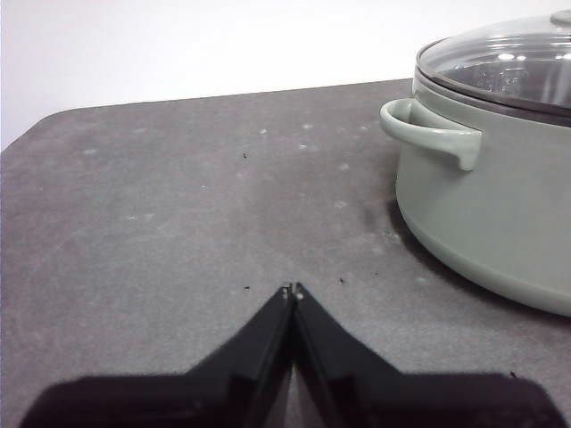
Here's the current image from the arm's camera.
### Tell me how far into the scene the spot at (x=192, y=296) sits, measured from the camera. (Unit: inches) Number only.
12.0

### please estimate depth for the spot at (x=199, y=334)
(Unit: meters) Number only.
0.275

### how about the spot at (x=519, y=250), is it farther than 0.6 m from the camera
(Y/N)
N

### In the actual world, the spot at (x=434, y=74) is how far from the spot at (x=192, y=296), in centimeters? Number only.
23.0

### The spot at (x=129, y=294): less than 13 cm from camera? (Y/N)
N

